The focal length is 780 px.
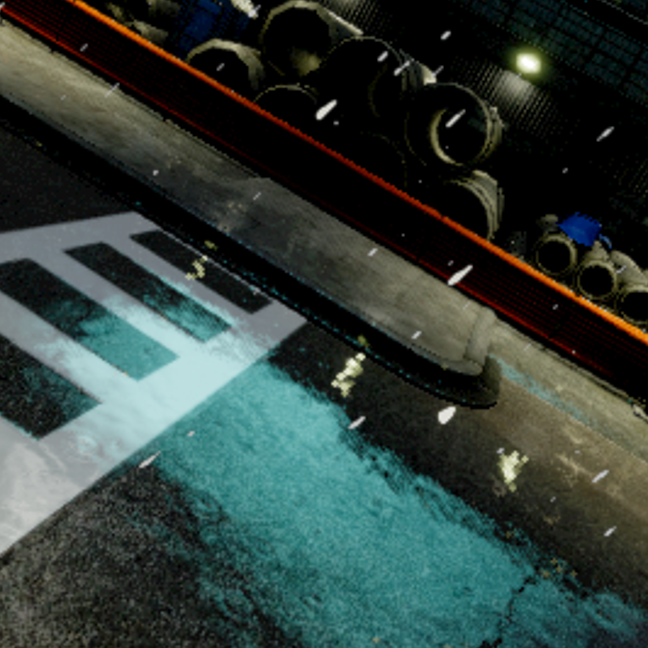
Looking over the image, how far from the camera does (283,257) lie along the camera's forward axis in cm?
1148

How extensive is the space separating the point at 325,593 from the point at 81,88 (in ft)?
40.0

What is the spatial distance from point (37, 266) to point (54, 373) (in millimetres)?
1885

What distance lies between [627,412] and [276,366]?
820 cm

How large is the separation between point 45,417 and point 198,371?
6.50 feet

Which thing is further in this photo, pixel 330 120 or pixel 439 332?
pixel 330 120

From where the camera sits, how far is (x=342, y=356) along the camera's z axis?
32.7ft

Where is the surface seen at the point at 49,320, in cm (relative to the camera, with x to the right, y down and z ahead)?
(-245, -7, 721)

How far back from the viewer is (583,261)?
693 inches

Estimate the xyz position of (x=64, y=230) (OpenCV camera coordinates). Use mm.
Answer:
(-2969, -1124, 9081)

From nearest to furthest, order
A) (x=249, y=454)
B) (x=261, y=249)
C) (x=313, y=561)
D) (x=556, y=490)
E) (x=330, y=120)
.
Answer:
(x=313, y=561) < (x=249, y=454) < (x=556, y=490) < (x=261, y=249) < (x=330, y=120)

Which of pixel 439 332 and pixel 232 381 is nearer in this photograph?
pixel 232 381

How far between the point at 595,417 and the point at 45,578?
1021cm

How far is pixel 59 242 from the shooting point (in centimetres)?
873

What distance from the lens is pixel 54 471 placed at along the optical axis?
218 inches

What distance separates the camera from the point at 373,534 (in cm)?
683

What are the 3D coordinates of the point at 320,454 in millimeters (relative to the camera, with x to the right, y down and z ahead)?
(-13, 1181, 7553)

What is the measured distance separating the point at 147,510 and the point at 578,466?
699cm

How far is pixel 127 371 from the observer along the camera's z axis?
712 centimetres

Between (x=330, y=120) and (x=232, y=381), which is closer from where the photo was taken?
(x=232, y=381)

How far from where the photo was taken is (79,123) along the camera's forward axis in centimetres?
1227

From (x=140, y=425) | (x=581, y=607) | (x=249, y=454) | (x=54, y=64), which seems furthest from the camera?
(x=54, y=64)

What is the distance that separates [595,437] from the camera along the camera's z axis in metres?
12.4
